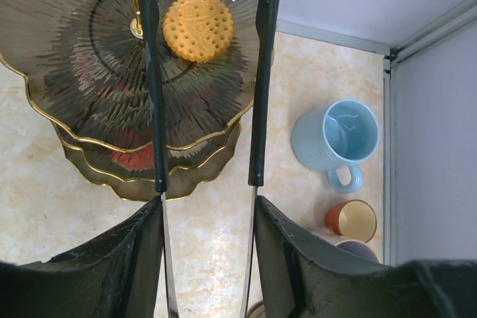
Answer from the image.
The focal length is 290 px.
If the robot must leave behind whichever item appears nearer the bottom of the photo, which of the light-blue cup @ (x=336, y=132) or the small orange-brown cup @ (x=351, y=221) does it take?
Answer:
the light-blue cup
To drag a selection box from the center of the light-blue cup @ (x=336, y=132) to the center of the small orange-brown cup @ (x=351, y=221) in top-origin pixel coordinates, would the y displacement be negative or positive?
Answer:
positive
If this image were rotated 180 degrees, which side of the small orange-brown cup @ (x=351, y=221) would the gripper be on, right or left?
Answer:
right
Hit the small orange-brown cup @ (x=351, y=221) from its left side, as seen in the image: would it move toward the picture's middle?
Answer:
no
